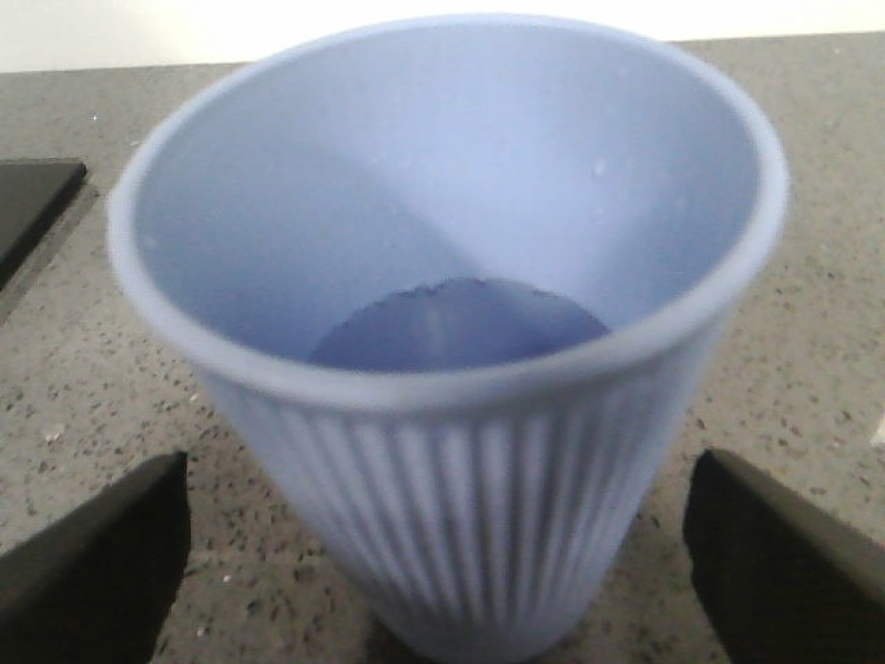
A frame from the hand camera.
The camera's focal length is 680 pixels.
### How should the TCP move vertically in its camera image, up or down, to point straight at the light-blue ribbed cup at pixel 443,346?
up

### The light-blue ribbed cup at pixel 443,346 — depth in mm?
136 mm

